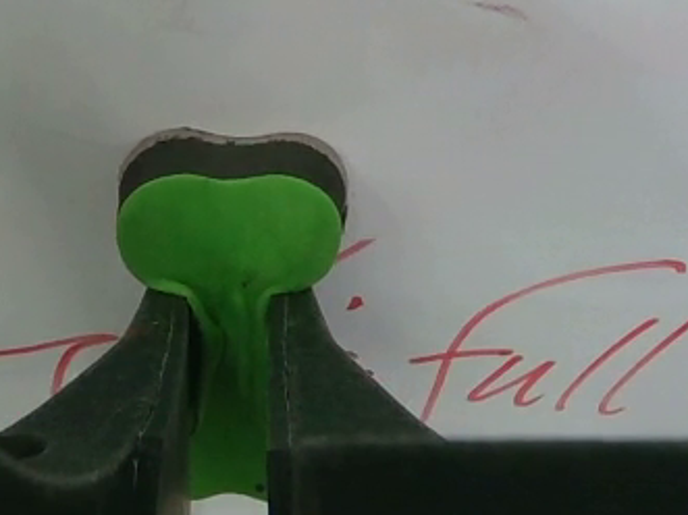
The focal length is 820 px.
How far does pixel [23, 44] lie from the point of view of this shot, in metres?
~0.115 metres
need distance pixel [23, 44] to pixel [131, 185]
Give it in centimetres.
~2.6 centimetres
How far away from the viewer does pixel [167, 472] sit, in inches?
~3.3 inches
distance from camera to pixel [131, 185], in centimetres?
~12.2 centimetres
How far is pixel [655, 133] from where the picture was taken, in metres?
~0.138 metres
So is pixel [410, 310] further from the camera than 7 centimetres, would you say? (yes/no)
yes
